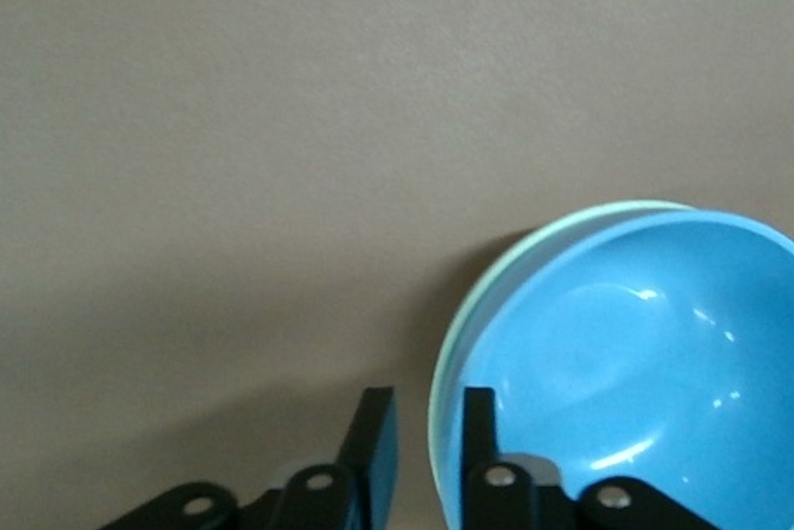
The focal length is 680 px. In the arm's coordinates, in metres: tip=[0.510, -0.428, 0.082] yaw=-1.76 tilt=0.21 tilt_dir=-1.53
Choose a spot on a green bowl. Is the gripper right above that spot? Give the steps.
Green bowl: pixel (485, 301)
Going straight down, the gripper lands at: (396, 331)
Offset right in the image ~ 0.021 m
Offset up in the image ~ 0.022 m
Image right, in the arm's axes = (cos(yaw), sin(yaw)) = (cos(-1.76), sin(-1.76)) = (-0.188, -0.982)
Image up, in the arm's axes = (-sin(yaw), cos(yaw)) = (0.982, -0.188)
Move = offset right * image right + offset up * image up = 0.021 * (-0.188, -0.982) + 0.022 * (0.982, -0.188) = (0.018, -0.025) m
Goal = tip + move = (0.510, -0.428) + (0.018, -0.025) = (0.528, -0.453) m
Distance to move = sqrt(0.018**2 + (-0.025)**2) = 0.031 m
Lined up (within 0.02 m)? 0.031 >= 0.02, so no
